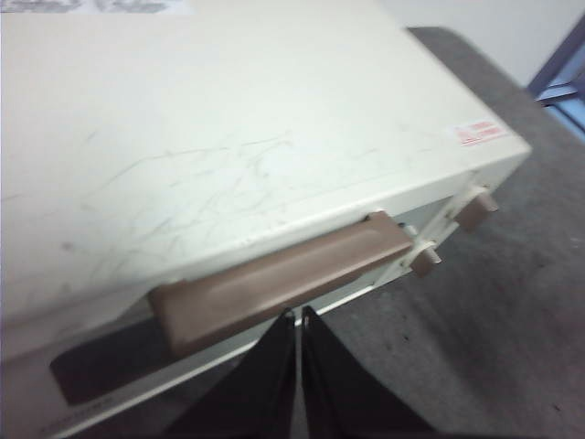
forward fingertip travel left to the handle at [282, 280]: 55 millimeters
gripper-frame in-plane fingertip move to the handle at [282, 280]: left by 7 millimeters / down by 21 millimeters
